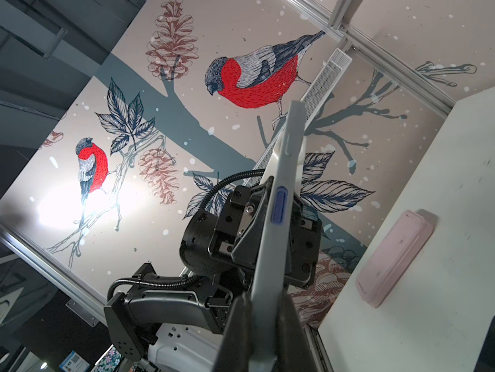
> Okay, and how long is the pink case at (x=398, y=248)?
About 7.9in.
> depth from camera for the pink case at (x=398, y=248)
About 21.8in.
